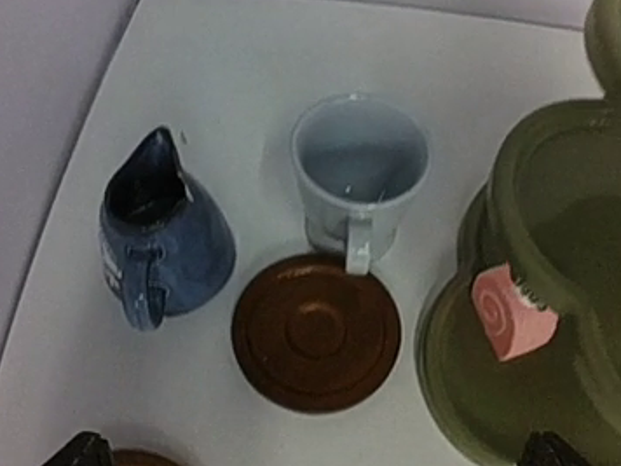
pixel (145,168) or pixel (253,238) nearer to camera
pixel (145,168)
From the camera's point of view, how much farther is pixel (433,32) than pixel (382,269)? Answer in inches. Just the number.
5.0
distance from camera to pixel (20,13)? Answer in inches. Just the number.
13.8
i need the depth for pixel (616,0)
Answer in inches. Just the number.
7.5
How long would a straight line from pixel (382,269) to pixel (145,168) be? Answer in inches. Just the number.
6.9
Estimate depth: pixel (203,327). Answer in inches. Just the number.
15.4
